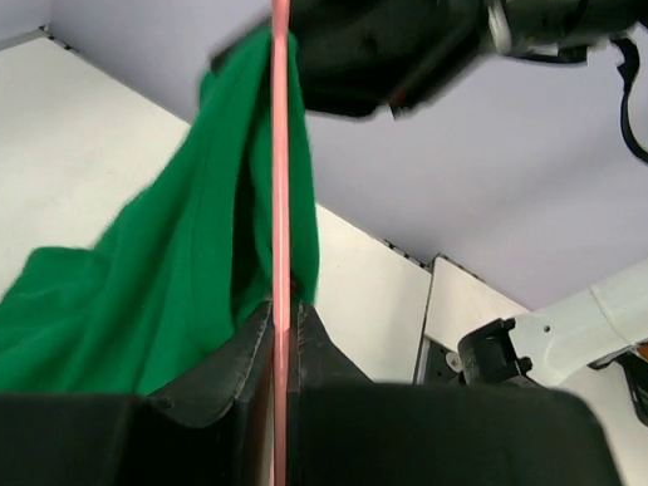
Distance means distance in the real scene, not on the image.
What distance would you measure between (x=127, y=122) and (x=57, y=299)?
0.395 meters

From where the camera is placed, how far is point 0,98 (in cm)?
60.4

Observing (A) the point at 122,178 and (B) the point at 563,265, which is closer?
(A) the point at 122,178

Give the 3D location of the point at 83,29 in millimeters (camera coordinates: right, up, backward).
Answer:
(-381, 339, -762)

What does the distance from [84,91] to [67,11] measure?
0.548ft

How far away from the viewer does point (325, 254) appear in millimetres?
690

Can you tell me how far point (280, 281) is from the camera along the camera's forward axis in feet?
0.444

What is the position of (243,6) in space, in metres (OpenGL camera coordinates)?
(-0.113, 0.329, -0.685)

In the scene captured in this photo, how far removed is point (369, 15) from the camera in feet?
0.654

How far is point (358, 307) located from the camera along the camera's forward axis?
64.8 cm

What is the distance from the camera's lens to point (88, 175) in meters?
0.586

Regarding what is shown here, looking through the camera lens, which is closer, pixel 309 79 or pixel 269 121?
pixel 269 121

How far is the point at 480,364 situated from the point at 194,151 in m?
0.432

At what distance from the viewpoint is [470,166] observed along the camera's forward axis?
28.66 inches

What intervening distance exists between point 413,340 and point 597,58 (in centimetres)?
41.5

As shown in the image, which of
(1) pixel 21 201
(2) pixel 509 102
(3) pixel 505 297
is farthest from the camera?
(3) pixel 505 297

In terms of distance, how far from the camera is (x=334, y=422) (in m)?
0.037
